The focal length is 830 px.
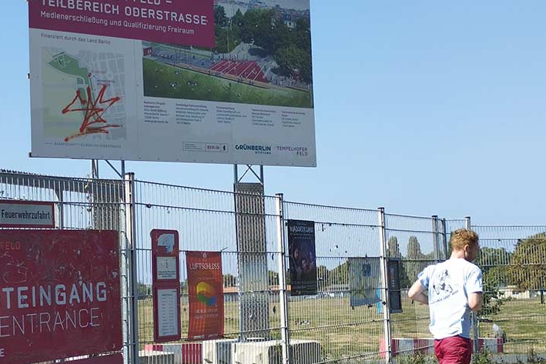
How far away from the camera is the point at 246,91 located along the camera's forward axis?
16.4 metres

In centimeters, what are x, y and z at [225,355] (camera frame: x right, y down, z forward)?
(-59, 215, 1021)

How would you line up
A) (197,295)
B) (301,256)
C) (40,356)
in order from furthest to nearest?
1. (301,256)
2. (197,295)
3. (40,356)

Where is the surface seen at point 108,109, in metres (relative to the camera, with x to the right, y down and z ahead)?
(-2.88, -1.27, 14.46)

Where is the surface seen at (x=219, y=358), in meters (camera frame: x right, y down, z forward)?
(-0.66, 2.20, 10.23)

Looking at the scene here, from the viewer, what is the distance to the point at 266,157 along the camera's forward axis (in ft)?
53.4

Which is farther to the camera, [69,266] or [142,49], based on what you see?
[142,49]

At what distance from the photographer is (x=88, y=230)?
24.7 feet

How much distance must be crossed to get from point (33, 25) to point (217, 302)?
22.9ft

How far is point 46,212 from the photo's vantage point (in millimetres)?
7149

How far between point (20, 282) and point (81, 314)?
29.3 inches

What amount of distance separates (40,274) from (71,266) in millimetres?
367

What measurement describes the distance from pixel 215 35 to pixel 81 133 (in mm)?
3655

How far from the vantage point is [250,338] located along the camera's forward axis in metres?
9.97

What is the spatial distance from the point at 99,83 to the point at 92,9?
1301 mm

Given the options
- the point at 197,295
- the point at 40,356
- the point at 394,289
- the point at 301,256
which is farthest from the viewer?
the point at 394,289

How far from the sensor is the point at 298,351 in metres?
10.7

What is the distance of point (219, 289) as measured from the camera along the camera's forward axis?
30.2 feet

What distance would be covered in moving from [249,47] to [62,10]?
4094mm

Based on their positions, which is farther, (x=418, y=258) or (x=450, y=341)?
(x=418, y=258)

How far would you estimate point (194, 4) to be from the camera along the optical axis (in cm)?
1592

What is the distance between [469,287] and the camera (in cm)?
706

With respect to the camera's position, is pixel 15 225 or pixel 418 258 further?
pixel 418 258
